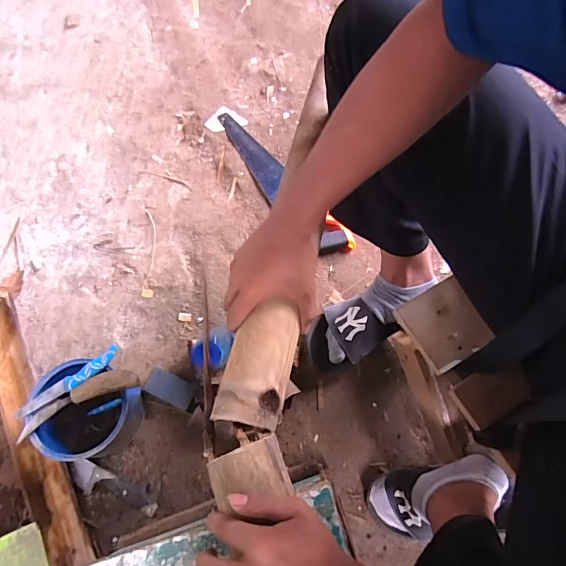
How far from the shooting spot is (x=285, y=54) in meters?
1.06

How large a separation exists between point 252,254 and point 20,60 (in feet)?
3.45

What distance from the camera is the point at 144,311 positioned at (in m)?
0.84

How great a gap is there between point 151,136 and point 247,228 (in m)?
0.35

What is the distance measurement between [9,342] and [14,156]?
0.47m

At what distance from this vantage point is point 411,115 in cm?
36.0

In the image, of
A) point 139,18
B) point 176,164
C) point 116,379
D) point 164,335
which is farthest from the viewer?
point 139,18

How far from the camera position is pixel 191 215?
2.956 feet

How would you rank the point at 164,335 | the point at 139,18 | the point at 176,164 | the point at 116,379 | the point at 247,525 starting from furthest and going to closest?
the point at 139,18, the point at 176,164, the point at 164,335, the point at 116,379, the point at 247,525

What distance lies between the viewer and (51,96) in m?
1.03

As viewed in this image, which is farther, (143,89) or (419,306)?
(143,89)

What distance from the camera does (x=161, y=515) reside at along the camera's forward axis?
2.335 ft

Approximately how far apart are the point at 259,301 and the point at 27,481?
593 mm

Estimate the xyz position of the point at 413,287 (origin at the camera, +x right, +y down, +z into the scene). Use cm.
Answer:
(22.3, 0.8, 69.2)

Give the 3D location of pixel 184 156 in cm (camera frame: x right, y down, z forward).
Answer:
(-23.3, -29.9, 95.8)

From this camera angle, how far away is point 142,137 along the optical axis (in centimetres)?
97.5

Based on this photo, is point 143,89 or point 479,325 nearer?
point 479,325

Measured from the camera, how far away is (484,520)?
0.50 m

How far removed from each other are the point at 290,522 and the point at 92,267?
0.70m

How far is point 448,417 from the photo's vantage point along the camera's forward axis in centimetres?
62.7

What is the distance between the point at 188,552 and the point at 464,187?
0.47 metres

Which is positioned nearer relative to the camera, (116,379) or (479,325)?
(479,325)

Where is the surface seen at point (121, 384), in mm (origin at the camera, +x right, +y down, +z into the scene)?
(-254, 159, 641)
